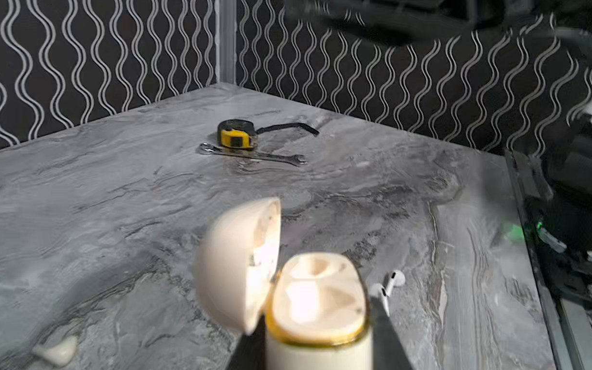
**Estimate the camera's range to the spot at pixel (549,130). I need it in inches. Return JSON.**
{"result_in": 23.5}

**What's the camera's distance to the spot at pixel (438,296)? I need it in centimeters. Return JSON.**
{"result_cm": 33.6}

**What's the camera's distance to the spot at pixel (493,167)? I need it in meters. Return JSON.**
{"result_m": 0.585}

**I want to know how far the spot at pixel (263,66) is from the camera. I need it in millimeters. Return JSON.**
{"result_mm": 887}

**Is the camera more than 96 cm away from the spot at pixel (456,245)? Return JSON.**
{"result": false}

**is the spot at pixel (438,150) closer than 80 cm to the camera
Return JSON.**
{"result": true}

